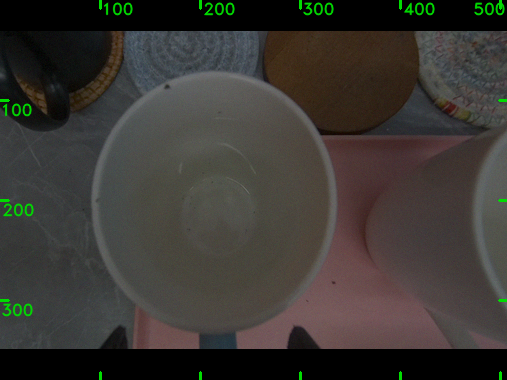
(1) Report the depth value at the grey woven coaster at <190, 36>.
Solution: 211 mm
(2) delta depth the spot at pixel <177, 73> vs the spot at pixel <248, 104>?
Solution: 98 mm
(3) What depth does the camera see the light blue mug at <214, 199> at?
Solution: 193 mm
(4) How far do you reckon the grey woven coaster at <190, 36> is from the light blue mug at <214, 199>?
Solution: 120 mm
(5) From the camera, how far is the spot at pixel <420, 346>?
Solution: 196 mm
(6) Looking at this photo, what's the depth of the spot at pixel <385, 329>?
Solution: 195 mm
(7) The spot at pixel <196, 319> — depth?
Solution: 88 mm
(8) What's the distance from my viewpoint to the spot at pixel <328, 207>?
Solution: 96 mm
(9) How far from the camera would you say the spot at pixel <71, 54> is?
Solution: 167 mm
